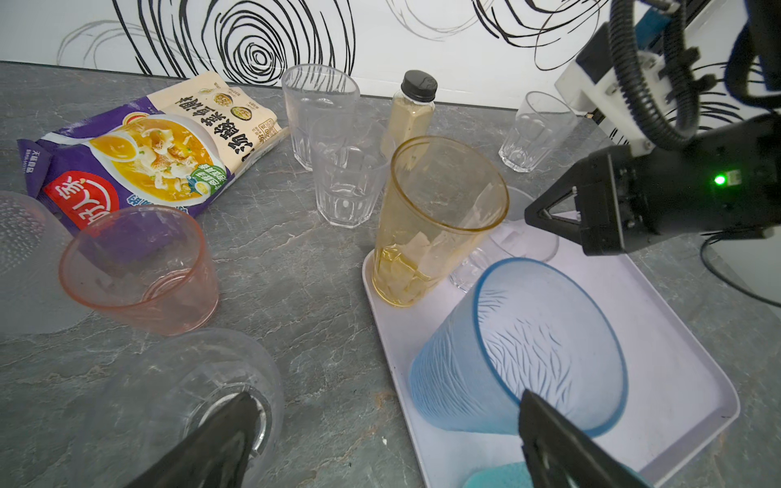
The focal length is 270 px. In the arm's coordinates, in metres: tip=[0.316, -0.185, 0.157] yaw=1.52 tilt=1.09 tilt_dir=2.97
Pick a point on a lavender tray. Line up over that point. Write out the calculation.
Lavender tray: at (676, 338)
Going straight down, the gripper lands at: (340, 433)
Gap right in the picture: about 0.410 m
Gap up in the picture: about 0.096 m
Picture right, in the arm's axes = (cos(yaw), sin(yaw)) = (cos(1.52), sin(1.52)) = (0.051, 0.999)
Picture up, in the arm's axes = (-sin(yaw), cos(yaw)) = (-0.999, 0.051)
Move = gap right * picture right + gap up * picture up = 0.410 * (0.051, 0.999) + 0.096 * (-0.999, 0.051) = (-0.075, 0.414) m
Target = tip + move = (0.316, -0.185) + (-0.075, 0.414) = (0.241, 0.229) m
Distance to move = sqrt((-0.075)^2 + 0.414^2) = 0.421 m
Lined up to begin with (within 0.02 m)? 0.421 >= 0.02, so no
